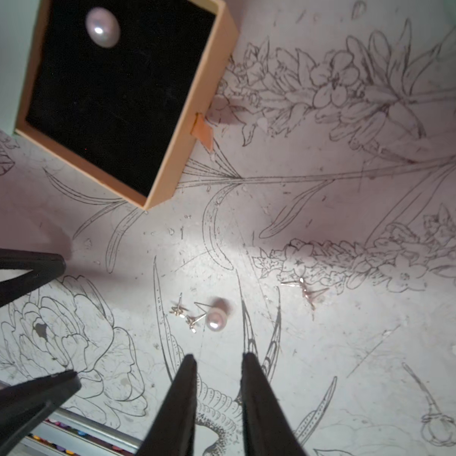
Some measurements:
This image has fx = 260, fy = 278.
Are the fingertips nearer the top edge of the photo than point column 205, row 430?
yes

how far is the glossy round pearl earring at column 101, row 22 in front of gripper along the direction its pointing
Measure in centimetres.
roughly 8 centimetres

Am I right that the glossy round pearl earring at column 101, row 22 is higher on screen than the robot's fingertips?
yes

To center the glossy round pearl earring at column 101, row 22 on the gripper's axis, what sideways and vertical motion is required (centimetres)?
left by 5 centimetres; up by 11 centimetres

